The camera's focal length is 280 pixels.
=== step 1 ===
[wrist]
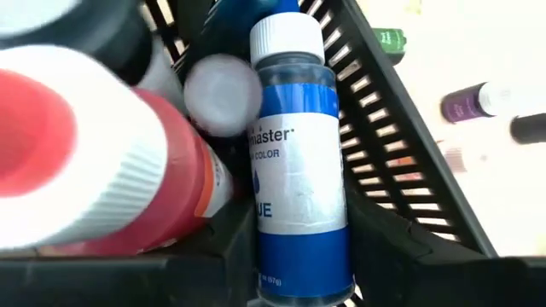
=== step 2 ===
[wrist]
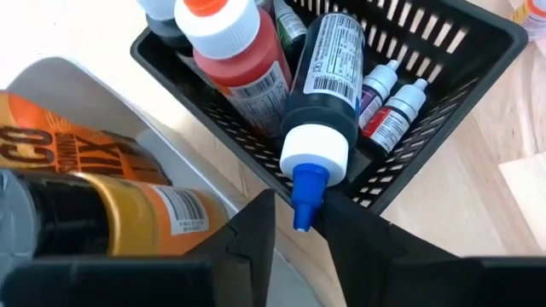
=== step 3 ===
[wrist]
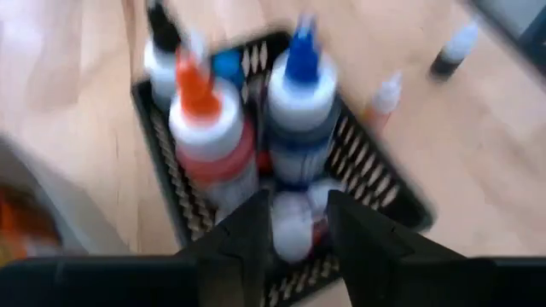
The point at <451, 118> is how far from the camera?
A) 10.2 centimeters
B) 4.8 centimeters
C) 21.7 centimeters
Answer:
C)
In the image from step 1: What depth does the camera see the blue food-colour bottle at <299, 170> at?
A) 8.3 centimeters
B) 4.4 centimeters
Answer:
A)
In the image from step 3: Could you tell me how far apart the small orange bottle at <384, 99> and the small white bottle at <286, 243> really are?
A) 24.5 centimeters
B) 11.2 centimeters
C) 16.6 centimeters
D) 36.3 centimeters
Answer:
B)
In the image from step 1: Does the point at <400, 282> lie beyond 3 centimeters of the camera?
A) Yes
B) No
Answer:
A)
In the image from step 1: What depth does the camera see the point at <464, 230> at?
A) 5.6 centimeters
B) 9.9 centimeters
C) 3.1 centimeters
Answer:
B)
